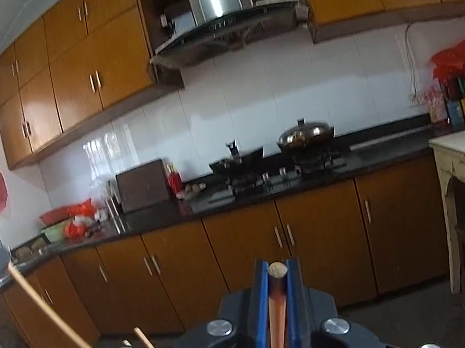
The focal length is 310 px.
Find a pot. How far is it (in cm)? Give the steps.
Pixel: (304, 136)
Edge pixels: (278, 138), (333, 130)
Size in pixels = sqrt((333 - 278)**2 + (138 - 130)**2) = 56 px
Physical size ~ 28.5 cm
Distance from the camera = focal length * physical size / size in pixels = 310 * 28.5 / 56 = 157.8 cm
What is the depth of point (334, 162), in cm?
156.9
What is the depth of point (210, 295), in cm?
156.5
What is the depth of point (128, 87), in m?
1.53
